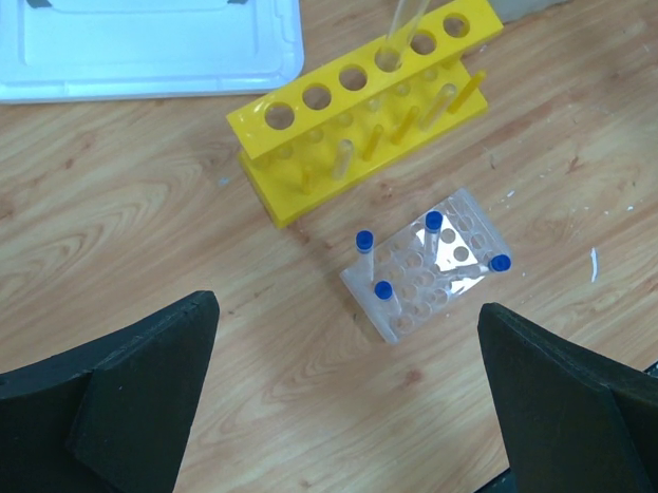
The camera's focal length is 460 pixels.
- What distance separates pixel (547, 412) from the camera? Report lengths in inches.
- About 3.7 in.
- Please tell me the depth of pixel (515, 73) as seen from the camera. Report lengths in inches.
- About 17.8 in.
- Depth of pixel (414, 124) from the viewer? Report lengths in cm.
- About 42.6 cm.
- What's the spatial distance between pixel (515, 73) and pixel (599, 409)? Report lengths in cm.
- About 45.2 cm.
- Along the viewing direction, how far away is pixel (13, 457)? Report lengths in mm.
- About 63 mm.
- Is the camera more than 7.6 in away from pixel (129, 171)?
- Yes.
